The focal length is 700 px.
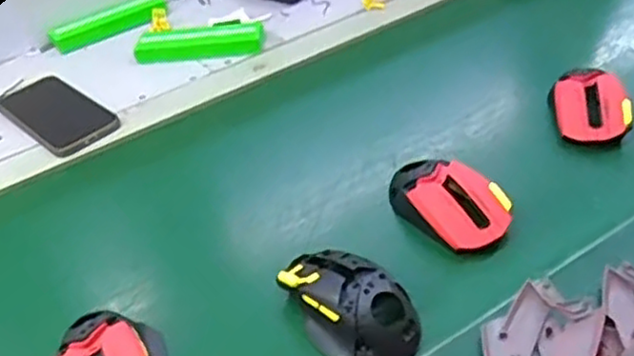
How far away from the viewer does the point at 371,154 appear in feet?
2.204

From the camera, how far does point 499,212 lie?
0.558 meters

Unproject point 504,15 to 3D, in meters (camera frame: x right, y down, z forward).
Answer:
(0.263, -0.228, 0.989)

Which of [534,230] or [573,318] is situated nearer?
[573,318]

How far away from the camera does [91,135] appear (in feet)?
2.371

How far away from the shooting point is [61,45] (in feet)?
2.918

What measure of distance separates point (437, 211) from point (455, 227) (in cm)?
1.9

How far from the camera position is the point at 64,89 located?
0.797m

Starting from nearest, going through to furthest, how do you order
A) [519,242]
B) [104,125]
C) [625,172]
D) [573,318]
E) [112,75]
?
[573,318]
[519,242]
[625,172]
[104,125]
[112,75]

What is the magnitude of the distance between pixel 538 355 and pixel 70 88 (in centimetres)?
57.7

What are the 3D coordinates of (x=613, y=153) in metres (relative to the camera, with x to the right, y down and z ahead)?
(0.268, -0.022, 0.639)

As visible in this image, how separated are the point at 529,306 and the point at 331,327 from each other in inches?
5.43

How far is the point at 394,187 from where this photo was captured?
0.608m

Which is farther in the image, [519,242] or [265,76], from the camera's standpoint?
[265,76]

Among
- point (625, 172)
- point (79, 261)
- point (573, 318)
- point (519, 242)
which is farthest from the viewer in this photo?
point (79, 261)

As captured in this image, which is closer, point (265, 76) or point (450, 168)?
point (450, 168)

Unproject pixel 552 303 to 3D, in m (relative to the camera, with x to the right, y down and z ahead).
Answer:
(0.161, 0.086, 0.483)

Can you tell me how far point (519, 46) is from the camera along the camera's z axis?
1.044 m

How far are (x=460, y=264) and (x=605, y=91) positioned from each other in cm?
22.7

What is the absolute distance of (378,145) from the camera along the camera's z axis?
683 mm

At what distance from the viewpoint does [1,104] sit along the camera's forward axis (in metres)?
0.785

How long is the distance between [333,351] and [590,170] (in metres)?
0.301

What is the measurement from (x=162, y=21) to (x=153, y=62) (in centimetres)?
9.8
